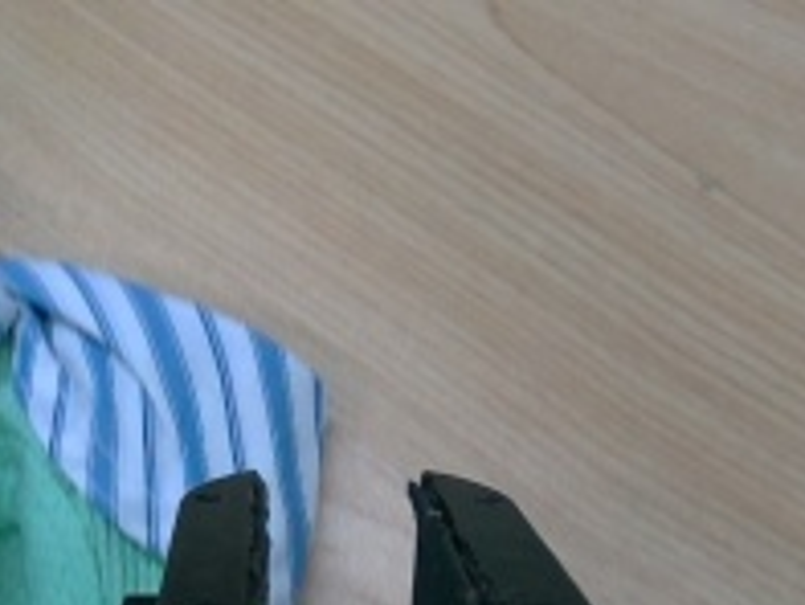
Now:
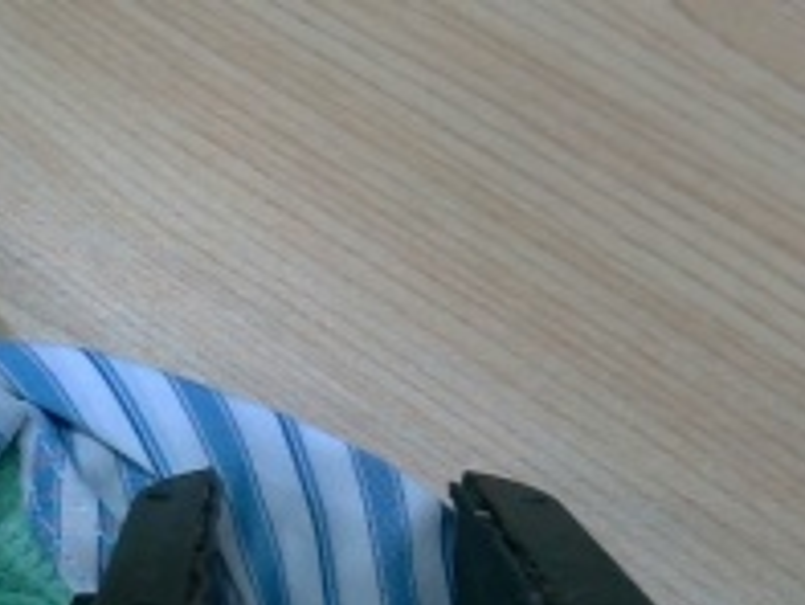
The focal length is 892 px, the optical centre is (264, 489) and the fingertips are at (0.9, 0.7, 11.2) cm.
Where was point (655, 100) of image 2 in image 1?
[495, 110]
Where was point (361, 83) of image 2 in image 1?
[281, 92]
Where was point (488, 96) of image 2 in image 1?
[373, 104]
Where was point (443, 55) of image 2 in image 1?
[342, 73]
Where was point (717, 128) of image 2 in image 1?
[538, 131]
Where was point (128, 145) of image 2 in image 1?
[105, 132]
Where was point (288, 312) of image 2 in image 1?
[216, 255]
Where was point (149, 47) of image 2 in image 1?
[124, 60]
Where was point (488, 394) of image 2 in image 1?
[358, 316]
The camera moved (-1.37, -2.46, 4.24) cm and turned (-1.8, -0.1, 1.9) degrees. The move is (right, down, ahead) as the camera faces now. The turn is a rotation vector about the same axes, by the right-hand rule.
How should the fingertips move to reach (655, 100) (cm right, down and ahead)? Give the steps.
Same point in image 1: (495, 110)
Lens distortion: small
Corrected for the turn = (495, 110) rotated by (1.8, 0.1, -1.9) degrees = (487, 69)
Shift in x = 487 - 655 = -168 px
Pixels from centre = 487 - 264 = 223 px
Depth = (focal length * move right - pixels from centre * move ahead) / shift = (892 * (-1.37) - 223 * 4.24) / (-168) = (-1222.04 - 945.52) / (-168) = -2167.56 / (-168) = 12.9 cm
Right of the camera = (x - centre x) * depth / focal length = (655 - 264) * 12.9 / 892 = 5.7 cm
Down from the camera = (y - centre y) * depth / focal length = (100 - 489) * 12.9 / 892 = -5.6 cm
From the fingertips = (right, down, depth) - fingertips = (5.7, -5.6, 12.9) - (0.9, 0.7, 11.2) = (4.8, -6.3, 1.7) cm
Between the fingers? no
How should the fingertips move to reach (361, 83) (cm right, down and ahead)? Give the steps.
Same point in image 1: (281, 92)
Lens distortion: small
Corrected for the turn = (281, 92) rotated by (1.8, 0.1, -1.9) degrees = (269, 58)
Shift in x = 269 - 361 = -92 px
Pixels from centre = 269 - 264 = 5 px
Depth = (focal length * move right - pixels from centre * move ahead) / shift = (892 * (-1.37) - 5 * 4.24) / (-92) = (-1222.04 - 21.2) / (-92) = -1243.24 / (-92) = 13.5 cm
Right of the camera = (x - centre x) * depth / focal length = (361 - 264) * 13.5 / 892 = 1.5 cm
Down from the camera = (y - centre y) * depth / focal length = (83 - 489) * 13.5 / 892 = -6.1 cm
From the fingertips = (right, down, depth) - fingertips = (1.5, -6.1, 13.5) - (0.9, 0.7, 11.2) = (0.6, -6.8, 2.3) cm
Between the fingers? no
